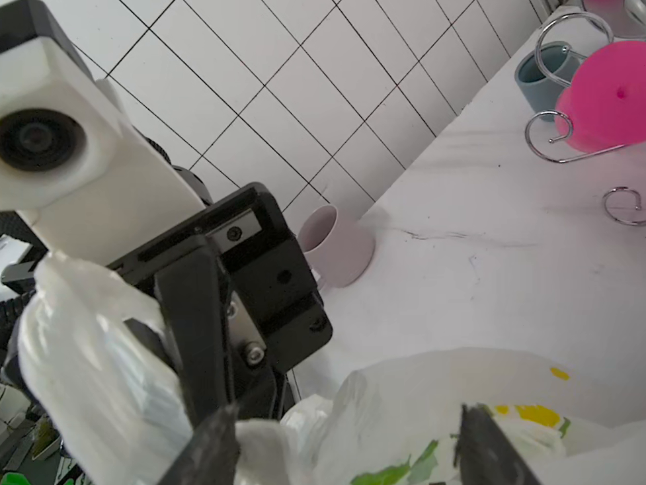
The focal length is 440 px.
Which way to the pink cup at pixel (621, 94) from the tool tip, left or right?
right
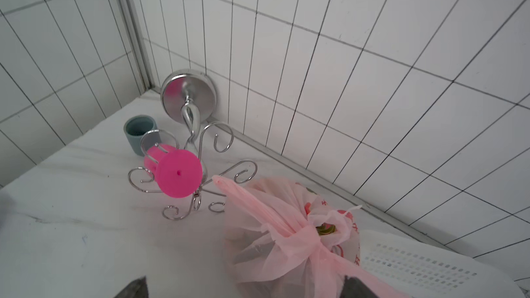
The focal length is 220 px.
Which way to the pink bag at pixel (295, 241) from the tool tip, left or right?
right
